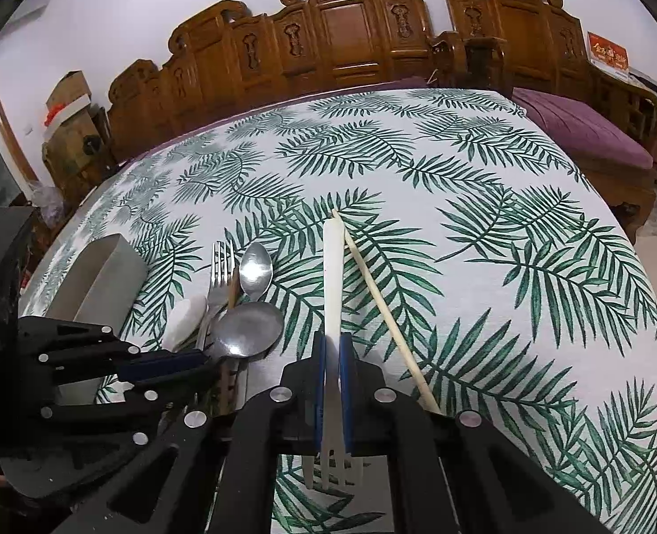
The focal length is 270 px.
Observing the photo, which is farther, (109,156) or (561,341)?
(109,156)

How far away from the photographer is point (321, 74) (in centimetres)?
100.4

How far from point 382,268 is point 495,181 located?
6.27 inches

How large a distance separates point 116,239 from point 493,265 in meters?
0.365

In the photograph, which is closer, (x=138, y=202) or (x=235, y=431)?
(x=235, y=431)

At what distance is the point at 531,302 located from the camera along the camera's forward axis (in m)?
0.143

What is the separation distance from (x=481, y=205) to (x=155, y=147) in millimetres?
1856

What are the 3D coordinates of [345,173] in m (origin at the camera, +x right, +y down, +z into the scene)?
(0.019, -0.103, 0.289)

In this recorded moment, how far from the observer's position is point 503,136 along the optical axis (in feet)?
0.940

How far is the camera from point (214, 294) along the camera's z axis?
213 mm

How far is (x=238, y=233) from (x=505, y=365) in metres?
0.250

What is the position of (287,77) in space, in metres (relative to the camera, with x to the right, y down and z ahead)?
(-0.193, -0.876, 1.041)

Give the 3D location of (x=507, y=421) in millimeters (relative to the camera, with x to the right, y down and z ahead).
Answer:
(94, 81, 104)

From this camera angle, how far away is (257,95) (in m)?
1.115

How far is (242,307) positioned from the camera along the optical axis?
7.25 inches

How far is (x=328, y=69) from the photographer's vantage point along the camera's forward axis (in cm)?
98.6

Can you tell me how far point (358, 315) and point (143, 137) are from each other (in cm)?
195.5

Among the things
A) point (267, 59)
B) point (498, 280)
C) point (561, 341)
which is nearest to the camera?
point (561, 341)

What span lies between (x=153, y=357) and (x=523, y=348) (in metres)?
0.219

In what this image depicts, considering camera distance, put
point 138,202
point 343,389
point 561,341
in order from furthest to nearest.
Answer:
point 138,202
point 561,341
point 343,389

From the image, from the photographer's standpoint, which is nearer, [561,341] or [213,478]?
[213,478]

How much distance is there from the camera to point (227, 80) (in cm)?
109.1

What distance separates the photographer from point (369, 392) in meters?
0.082
